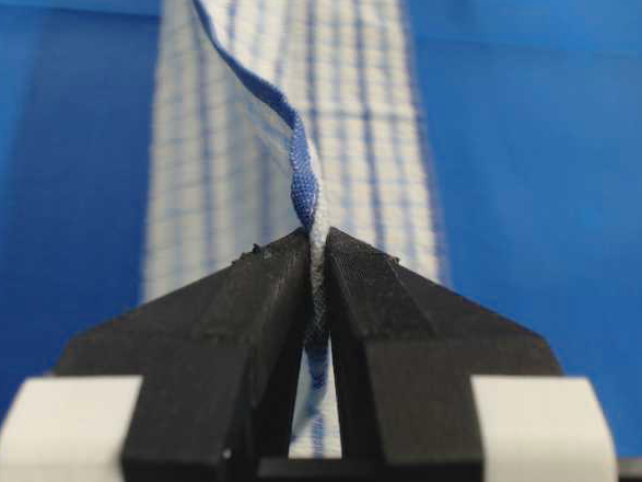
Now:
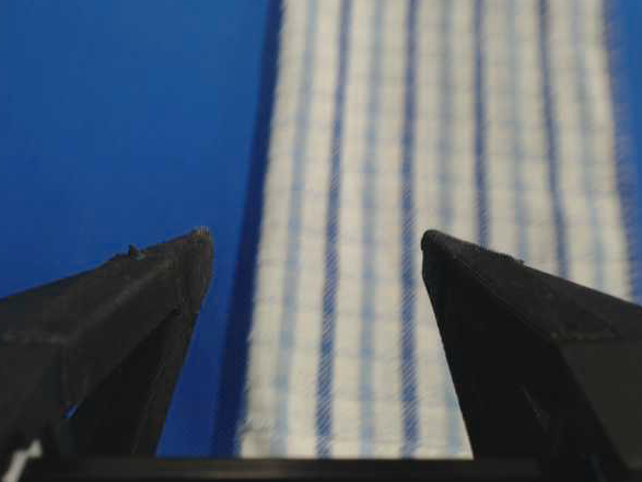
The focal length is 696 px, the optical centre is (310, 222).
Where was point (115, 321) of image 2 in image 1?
on the gripper
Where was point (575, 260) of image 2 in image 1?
hidden
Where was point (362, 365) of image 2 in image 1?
hidden
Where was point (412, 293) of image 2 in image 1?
hidden
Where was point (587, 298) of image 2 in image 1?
on the gripper
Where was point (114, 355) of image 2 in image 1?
on the gripper
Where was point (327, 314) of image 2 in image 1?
hidden
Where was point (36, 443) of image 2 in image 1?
on the gripper
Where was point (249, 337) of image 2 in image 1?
hidden
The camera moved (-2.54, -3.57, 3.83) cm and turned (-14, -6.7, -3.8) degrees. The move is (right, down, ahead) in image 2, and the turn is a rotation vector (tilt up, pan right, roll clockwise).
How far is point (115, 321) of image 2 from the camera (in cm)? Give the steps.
Same point in image 1: it moves with the camera, so can't triangulate
Depth by eye ~ 10.7 cm
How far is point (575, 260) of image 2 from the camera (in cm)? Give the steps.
Same point in image 1: hidden, so can't triangulate
Depth by eye ~ 24.7 cm
